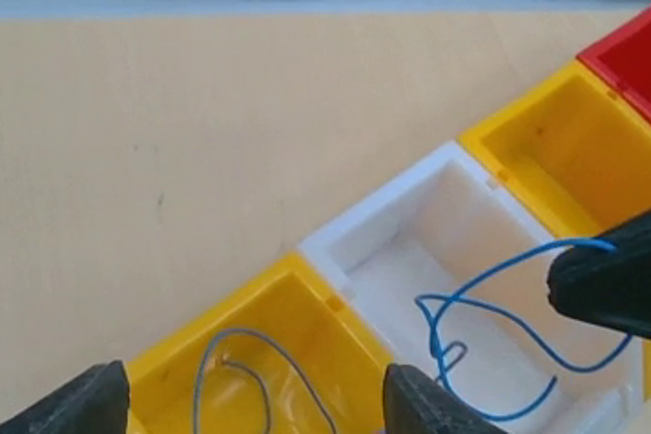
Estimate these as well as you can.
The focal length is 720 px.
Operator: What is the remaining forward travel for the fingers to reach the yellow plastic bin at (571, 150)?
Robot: 293 millimeters
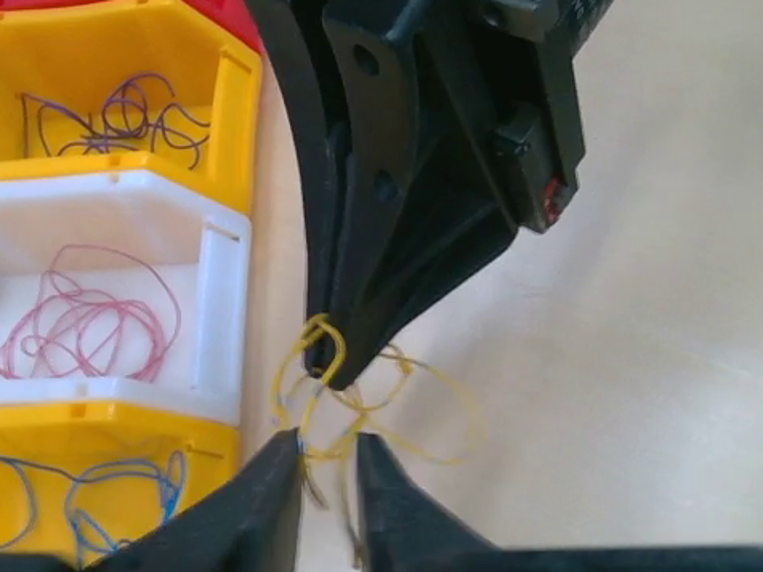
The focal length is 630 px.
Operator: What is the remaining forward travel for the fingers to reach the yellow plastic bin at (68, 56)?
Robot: 309 millimeters
